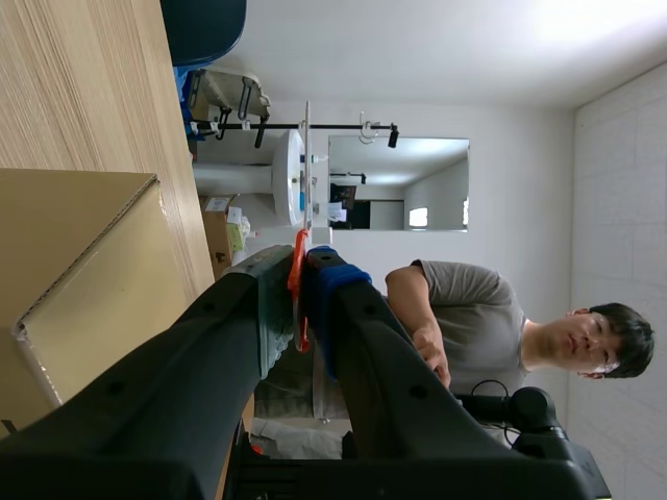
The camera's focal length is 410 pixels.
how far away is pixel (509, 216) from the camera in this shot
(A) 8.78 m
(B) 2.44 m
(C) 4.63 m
B
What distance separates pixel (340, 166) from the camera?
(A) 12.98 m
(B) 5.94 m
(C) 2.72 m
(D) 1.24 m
C
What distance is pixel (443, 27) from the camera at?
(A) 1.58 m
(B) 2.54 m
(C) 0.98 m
A
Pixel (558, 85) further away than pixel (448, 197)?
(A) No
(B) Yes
A
